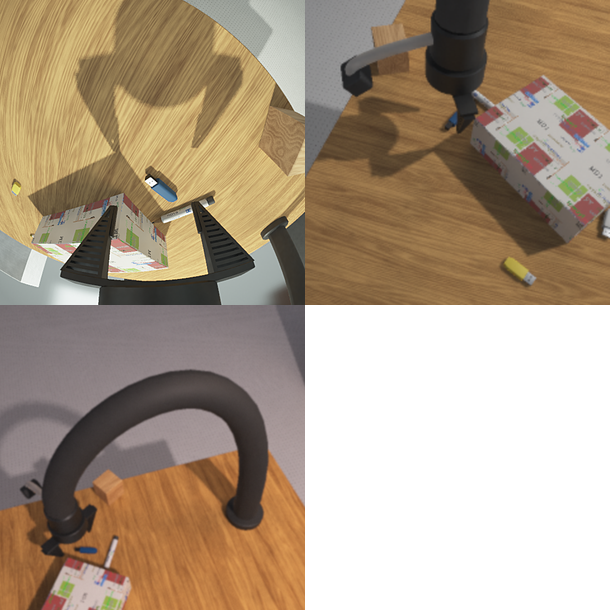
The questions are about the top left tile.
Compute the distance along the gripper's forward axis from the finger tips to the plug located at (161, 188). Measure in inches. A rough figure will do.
1 inch
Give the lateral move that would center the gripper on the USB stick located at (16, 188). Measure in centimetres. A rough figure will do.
23 centimetres to the left
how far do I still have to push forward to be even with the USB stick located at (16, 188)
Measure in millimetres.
33 millimetres
